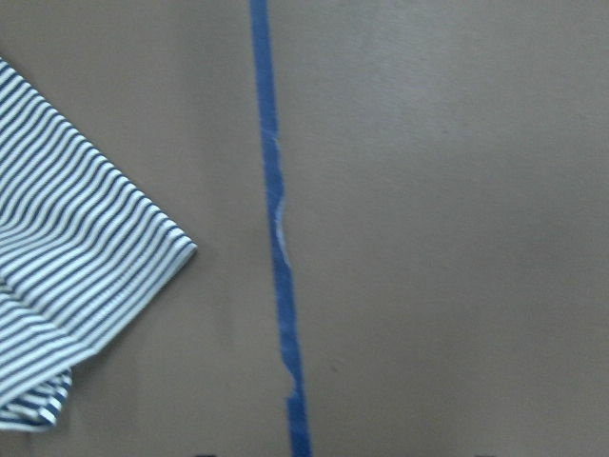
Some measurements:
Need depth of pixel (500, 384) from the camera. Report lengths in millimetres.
~201mm
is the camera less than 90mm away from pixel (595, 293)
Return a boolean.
false
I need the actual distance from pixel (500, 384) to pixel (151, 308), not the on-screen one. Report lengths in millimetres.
~175mm
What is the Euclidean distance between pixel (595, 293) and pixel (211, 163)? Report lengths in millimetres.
~197mm
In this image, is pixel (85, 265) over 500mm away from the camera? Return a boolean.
false
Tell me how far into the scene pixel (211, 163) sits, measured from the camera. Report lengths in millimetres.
~236mm
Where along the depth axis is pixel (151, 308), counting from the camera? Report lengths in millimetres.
~230mm
